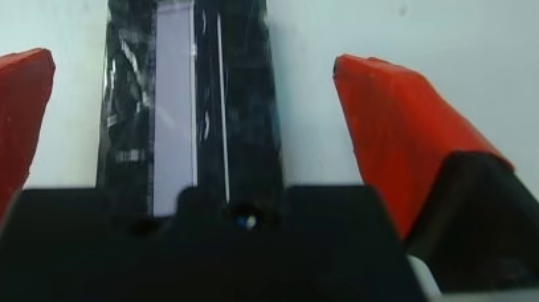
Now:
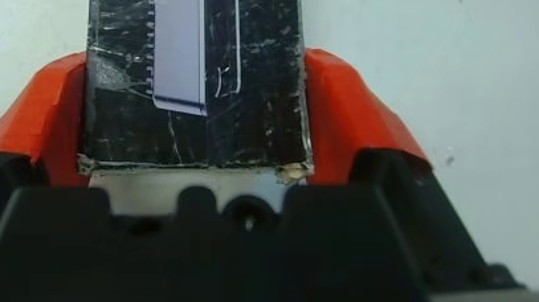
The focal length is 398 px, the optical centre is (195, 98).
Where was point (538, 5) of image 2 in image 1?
out of view
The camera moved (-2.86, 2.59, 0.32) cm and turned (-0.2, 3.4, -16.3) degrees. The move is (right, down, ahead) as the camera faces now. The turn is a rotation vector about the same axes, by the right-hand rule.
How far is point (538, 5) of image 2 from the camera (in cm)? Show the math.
In image 1: out of view, so can't triangulate
Depth ~ 18.7 cm
